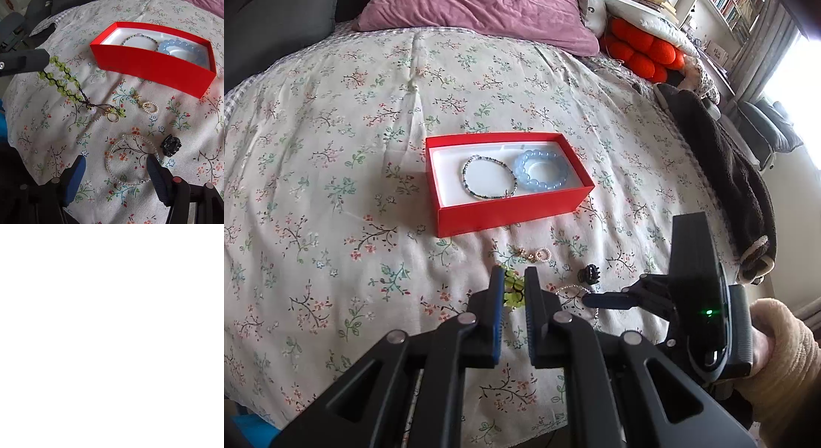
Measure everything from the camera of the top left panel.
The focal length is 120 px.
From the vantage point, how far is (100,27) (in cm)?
28.8

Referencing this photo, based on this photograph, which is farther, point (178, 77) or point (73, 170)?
point (178, 77)

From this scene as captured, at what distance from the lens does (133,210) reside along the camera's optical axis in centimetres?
9.7

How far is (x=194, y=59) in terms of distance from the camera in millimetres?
129

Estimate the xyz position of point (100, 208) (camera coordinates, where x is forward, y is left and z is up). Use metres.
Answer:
(0.106, 0.015, -0.115)

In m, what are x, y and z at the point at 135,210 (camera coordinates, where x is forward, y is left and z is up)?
(0.096, -0.026, -0.109)

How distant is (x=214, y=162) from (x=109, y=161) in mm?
136

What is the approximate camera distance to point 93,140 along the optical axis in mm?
149

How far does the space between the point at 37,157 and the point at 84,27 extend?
0.401m

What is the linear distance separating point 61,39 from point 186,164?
0.506m

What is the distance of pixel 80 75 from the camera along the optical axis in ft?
0.699

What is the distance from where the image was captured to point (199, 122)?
12.5 centimetres

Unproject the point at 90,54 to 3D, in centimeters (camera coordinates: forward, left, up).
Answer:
(23.0, 4.6, 12.4)

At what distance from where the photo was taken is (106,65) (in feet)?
0.623

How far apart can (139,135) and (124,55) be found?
11.0cm

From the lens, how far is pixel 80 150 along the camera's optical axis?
0.477 ft

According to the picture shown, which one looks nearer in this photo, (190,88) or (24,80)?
(190,88)

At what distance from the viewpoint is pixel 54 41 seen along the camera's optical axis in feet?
1.206

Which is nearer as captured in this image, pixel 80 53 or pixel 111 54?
pixel 111 54

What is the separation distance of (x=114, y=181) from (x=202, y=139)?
0.123 m

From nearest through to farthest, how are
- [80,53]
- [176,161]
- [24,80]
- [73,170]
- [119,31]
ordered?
[73,170], [176,161], [119,31], [80,53], [24,80]

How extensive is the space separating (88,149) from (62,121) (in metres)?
0.068

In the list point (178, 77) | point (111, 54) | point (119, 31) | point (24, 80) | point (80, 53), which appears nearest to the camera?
point (178, 77)
